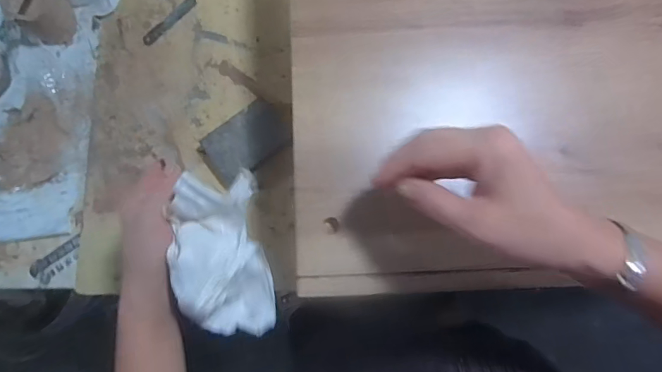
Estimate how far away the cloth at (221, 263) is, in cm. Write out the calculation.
Edge pixels: (189, 172), (213, 333)
True size ~ 14.4 cm
Apparent size = sqrt((213 - 189)**2 + (333 - 172)**2) = 163 px
Focal length ~ 440 px
Distance = focal length * true size / apparent size = 440 * 14.4 / 163 = 38.9 cm
